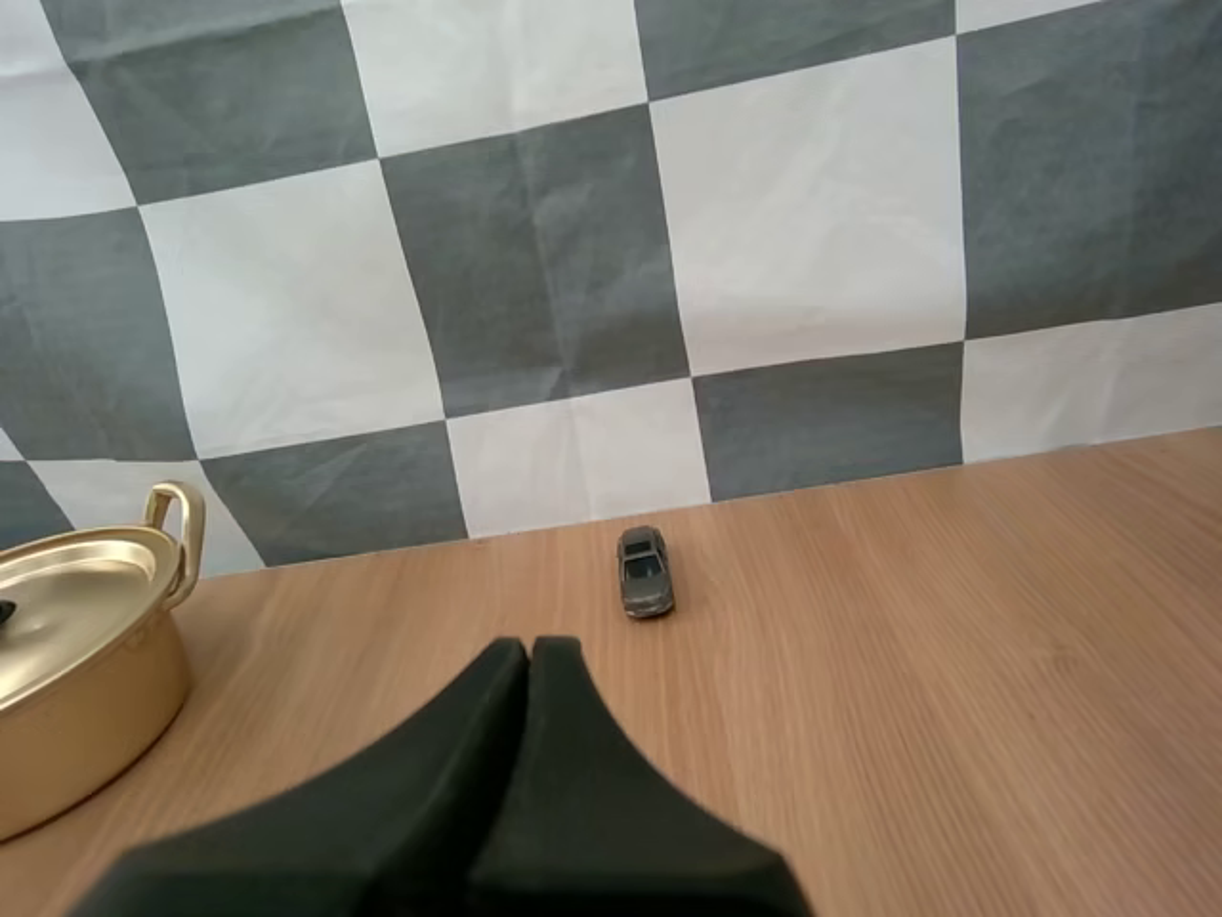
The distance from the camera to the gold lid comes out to 14 inches.
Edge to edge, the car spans 1 inch.
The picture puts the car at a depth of 14 inches.
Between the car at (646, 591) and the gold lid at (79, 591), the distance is 11 inches.
